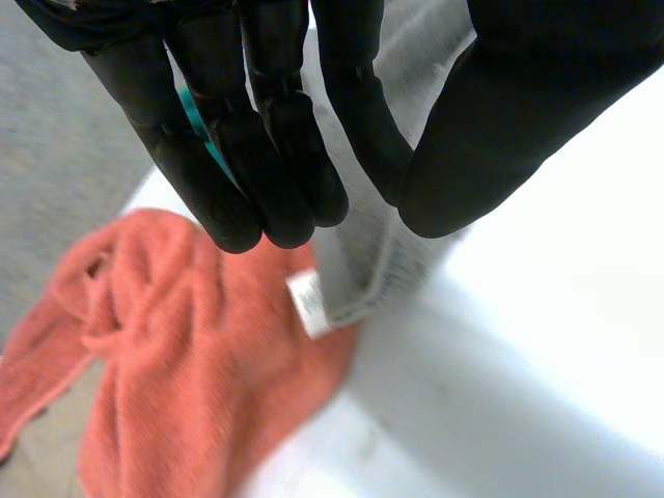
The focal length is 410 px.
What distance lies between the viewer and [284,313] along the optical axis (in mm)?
239

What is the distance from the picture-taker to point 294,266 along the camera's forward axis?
0.832ft

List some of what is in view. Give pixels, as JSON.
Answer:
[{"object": "white label", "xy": [307, 304]}]
